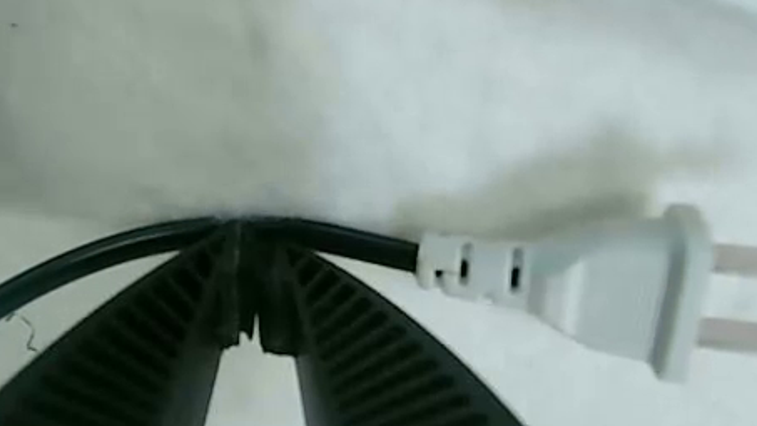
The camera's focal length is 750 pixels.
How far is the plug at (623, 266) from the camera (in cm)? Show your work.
Real size ~ 2.4 cm
Edge pixels: (592, 347), (642, 220)
Size in pixels = sqrt((642 - 592)**2 + (347 - 220)**2) = 136 px
Depth = focal length * real size / size in pixels = 750 * 2.4 / 136 = 13.2 cm
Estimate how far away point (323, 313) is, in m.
0.110
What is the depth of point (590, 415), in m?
0.167
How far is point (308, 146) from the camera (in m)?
0.139
